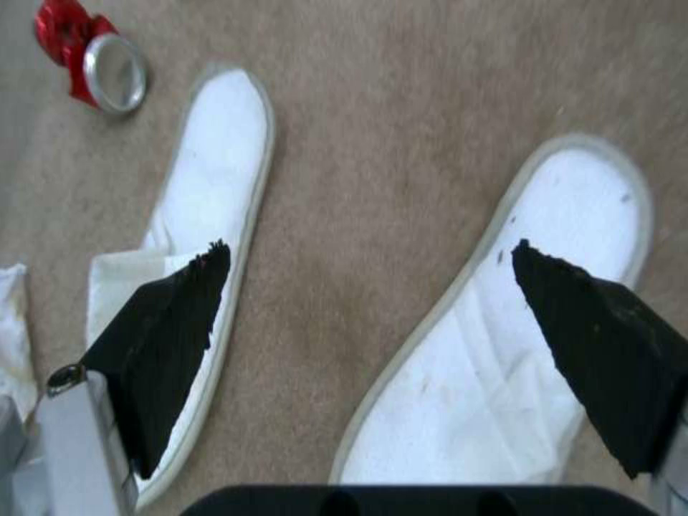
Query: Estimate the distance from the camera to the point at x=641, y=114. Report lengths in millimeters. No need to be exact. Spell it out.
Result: Two hundred forty-six millimetres
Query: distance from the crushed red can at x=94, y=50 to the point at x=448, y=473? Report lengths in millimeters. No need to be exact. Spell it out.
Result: Three hundred seventy-seven millimetres
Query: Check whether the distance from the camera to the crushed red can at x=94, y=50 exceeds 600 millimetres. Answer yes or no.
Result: No
